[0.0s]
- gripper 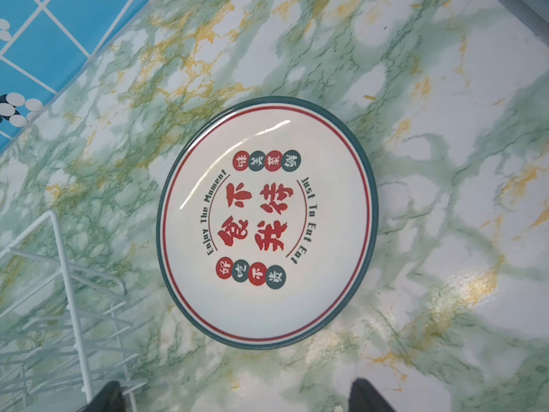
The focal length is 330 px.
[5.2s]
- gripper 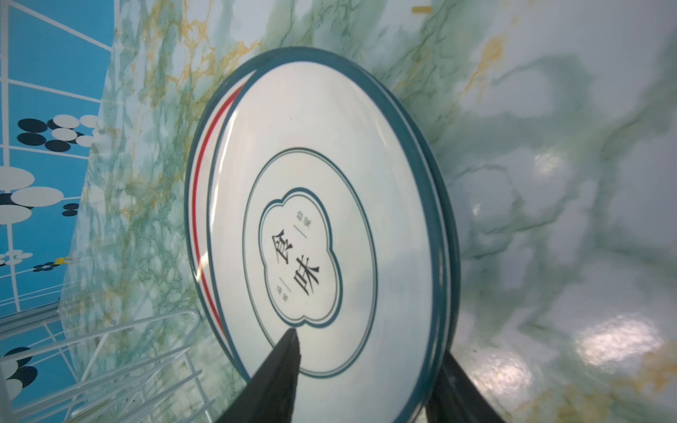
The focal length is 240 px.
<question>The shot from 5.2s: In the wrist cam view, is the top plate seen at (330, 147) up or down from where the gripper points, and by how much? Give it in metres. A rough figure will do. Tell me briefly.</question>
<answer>0.06 m up relative to the gripper axis.</answer>
